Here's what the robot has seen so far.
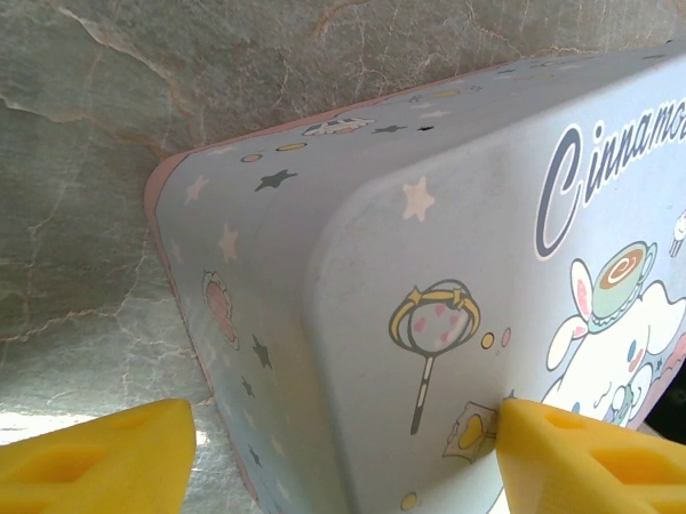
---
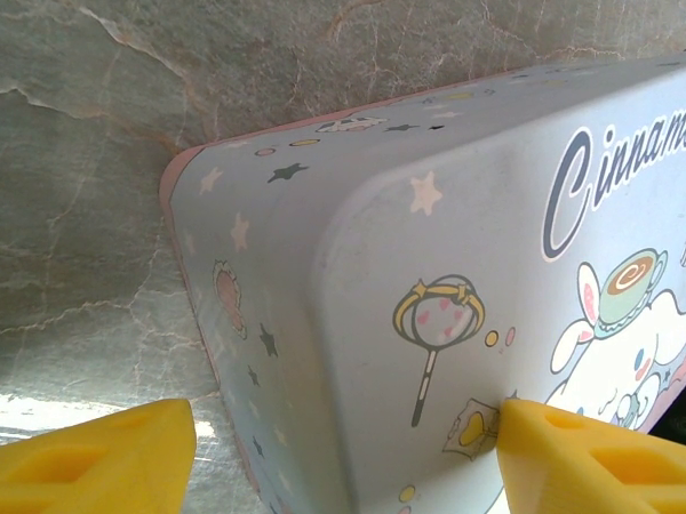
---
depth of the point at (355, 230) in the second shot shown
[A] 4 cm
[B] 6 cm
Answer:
[B]
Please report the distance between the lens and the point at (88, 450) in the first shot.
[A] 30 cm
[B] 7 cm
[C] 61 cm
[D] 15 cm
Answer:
[B]
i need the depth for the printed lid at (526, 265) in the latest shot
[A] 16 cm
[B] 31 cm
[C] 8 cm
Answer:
[C]
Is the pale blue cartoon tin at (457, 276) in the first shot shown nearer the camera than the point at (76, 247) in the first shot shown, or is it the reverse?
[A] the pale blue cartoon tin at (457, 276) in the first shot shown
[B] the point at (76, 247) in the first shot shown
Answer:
[A]
